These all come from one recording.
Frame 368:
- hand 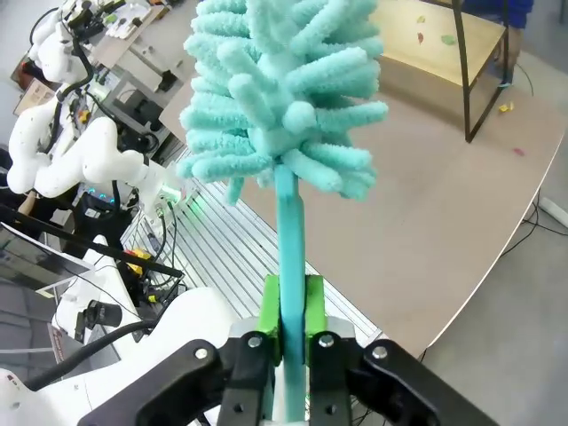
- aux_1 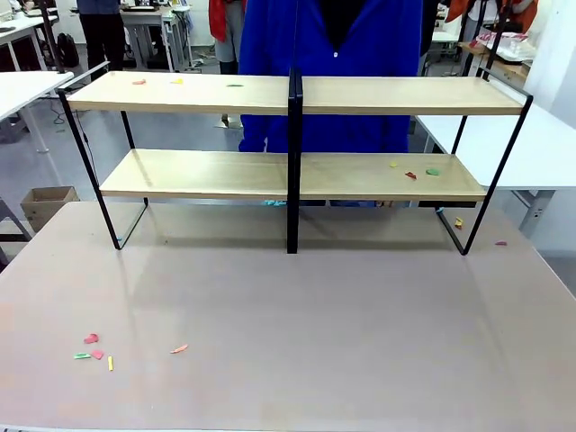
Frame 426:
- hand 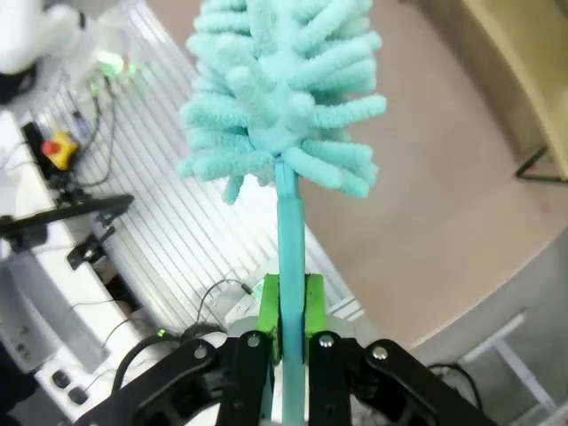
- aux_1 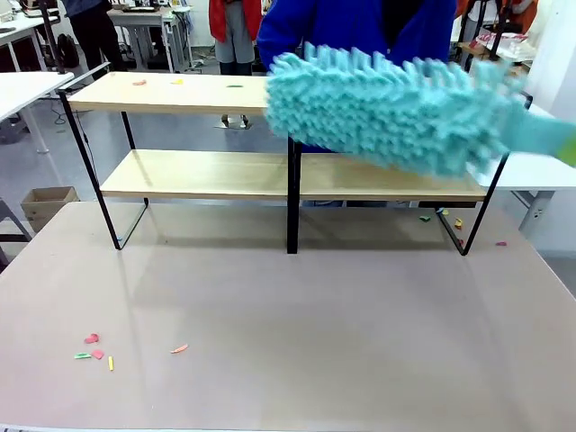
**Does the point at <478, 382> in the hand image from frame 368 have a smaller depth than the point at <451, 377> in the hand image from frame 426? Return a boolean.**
true

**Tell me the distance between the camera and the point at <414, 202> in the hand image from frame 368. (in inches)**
23.0

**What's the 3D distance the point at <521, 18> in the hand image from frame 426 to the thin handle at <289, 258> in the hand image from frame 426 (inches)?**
19.9

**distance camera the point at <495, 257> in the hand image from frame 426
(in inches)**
20.9

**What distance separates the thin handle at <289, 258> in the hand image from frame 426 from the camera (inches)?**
4.6

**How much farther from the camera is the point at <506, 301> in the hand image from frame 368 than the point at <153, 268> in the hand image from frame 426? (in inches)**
11.9

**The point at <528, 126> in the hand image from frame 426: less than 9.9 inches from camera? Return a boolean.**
false

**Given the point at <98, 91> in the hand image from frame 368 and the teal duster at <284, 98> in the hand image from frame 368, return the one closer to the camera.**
teal duster at <284, 98> in the hand image from frame 368

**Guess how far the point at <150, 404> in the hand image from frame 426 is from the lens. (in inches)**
3.0

